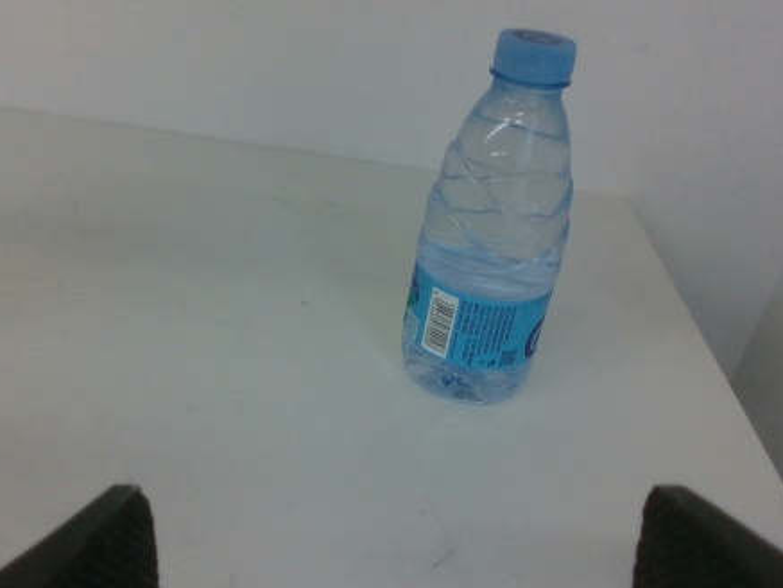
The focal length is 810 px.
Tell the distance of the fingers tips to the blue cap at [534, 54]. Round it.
The gap between the jaw tips and the blue cap at [534, 54] is about 9 in.

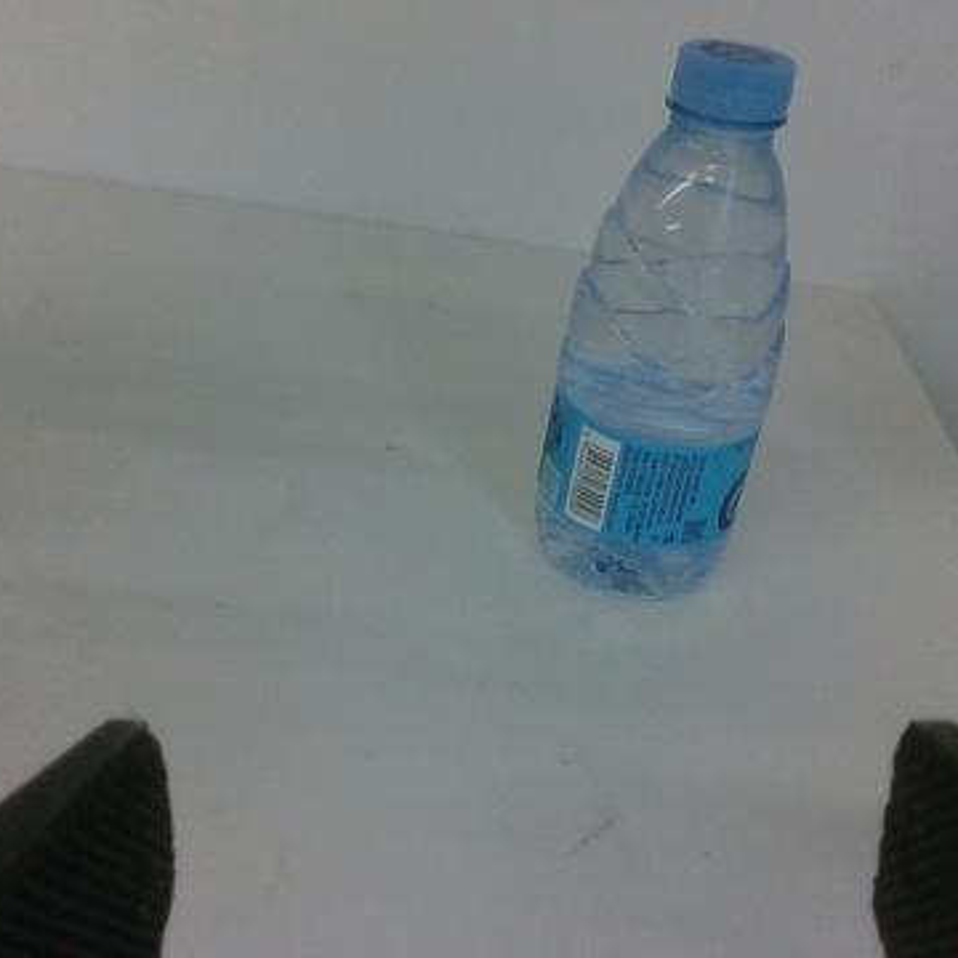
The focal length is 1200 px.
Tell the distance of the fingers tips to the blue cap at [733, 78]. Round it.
The gap between the jaw tips and the blue cap at [733, 78] is about 9 in.

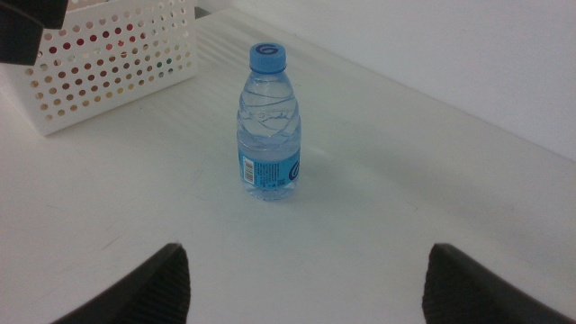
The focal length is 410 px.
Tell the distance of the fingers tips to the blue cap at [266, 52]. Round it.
The gap between the jaw tips and the blue cap at [266, 52] is about 10 in.

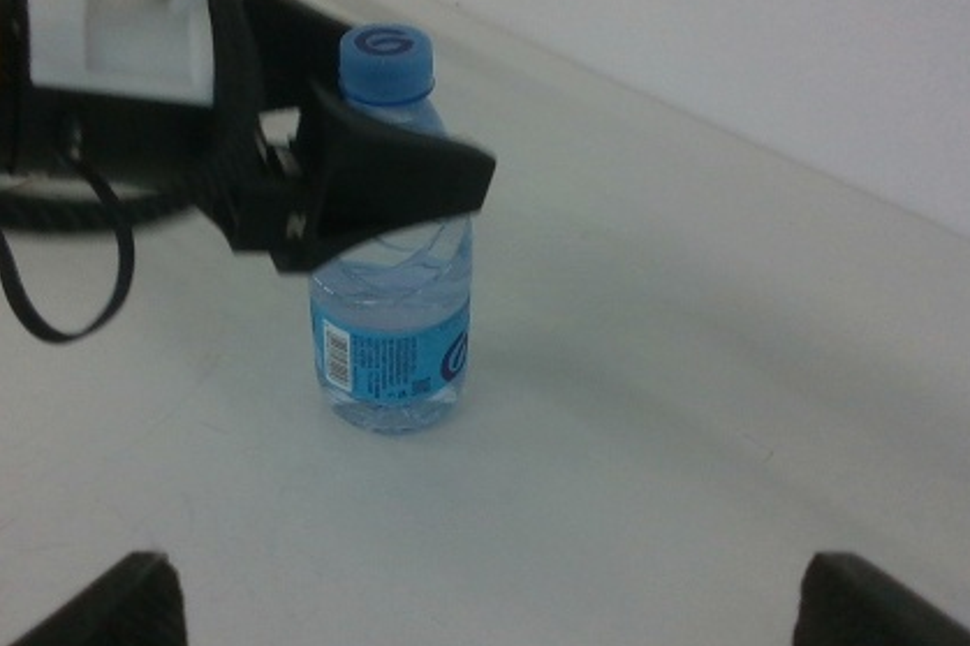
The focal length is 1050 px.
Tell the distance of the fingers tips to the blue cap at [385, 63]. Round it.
The gap between the jaw tips and the blue cap at [385, 63] is about 10 in.

